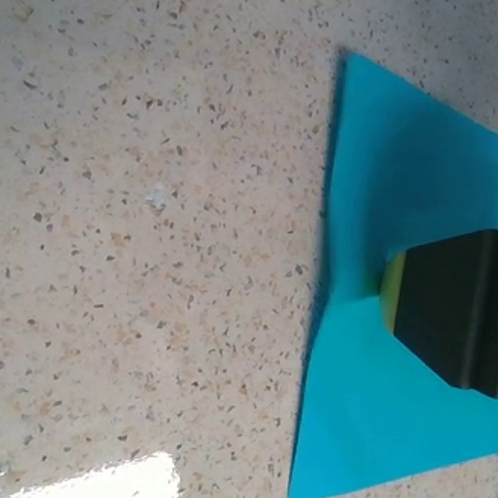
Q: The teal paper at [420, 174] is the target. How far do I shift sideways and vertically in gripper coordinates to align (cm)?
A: Move the gripper 8.3 centimetres right and 4.1 centimetres down.
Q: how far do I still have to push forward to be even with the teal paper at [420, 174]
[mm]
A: The teal paper at [420, 174] is 208 millimetres ahead.
